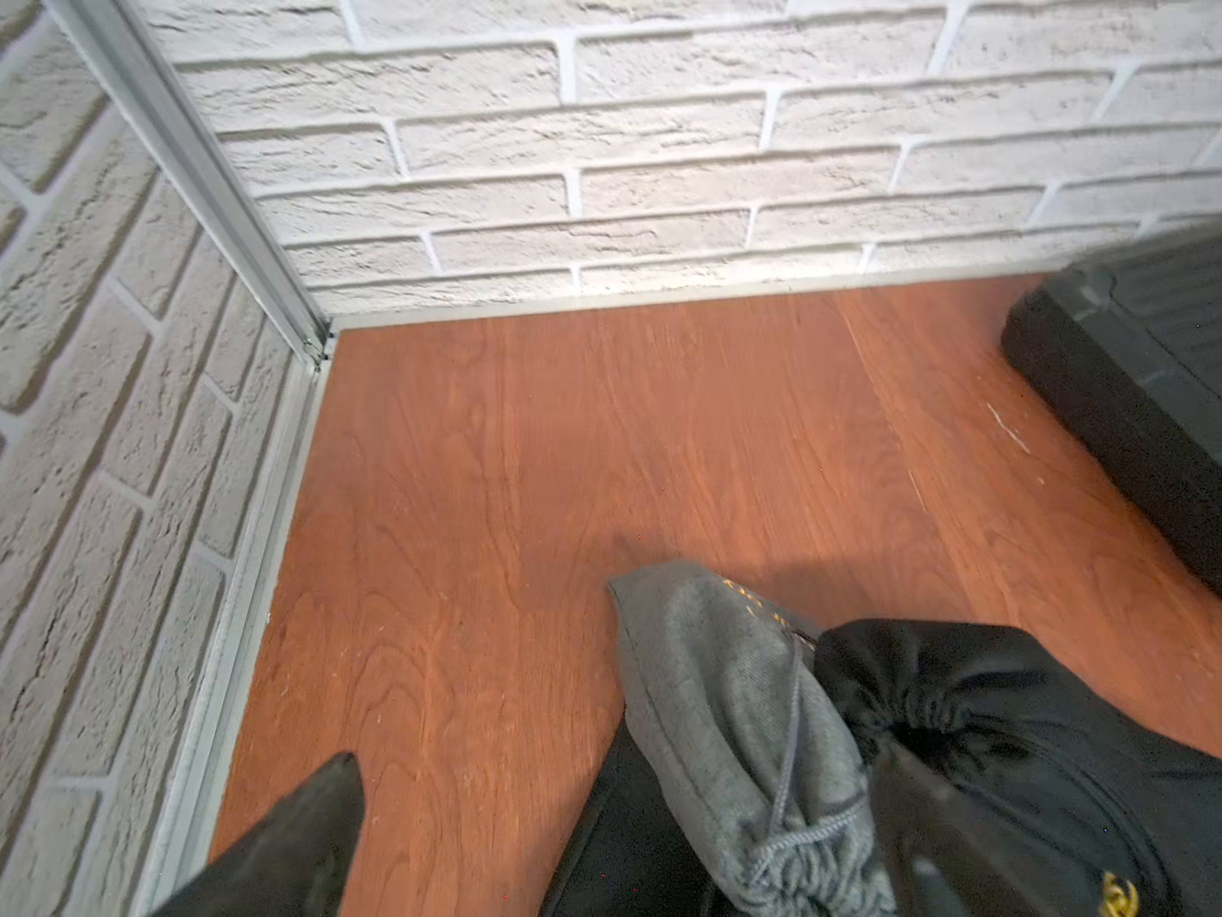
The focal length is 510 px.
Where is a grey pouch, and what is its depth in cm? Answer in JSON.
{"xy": [736, 727], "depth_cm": 20.7}
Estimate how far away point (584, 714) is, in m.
0.338
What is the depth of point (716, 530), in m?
0.400
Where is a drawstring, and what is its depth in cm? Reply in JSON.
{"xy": [777, 842], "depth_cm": 16.6}
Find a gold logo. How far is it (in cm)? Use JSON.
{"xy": [1113, 889], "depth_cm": 19.4}
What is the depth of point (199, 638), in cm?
38.0
